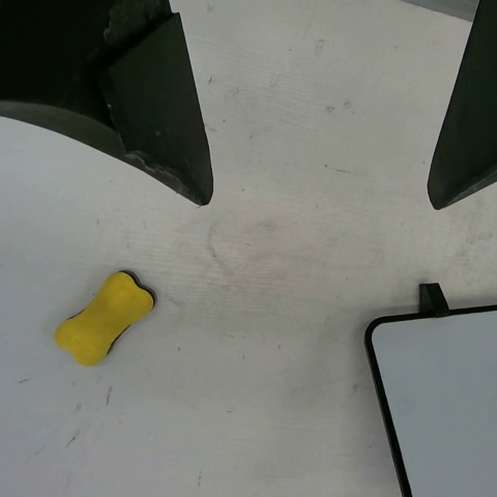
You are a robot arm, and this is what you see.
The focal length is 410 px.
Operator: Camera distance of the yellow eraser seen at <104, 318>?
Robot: The depth is 30.3 cm.
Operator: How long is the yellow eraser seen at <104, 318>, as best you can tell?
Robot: About 7.2 cm.
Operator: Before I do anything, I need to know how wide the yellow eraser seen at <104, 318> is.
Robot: I'd estimate 3.3 cm.
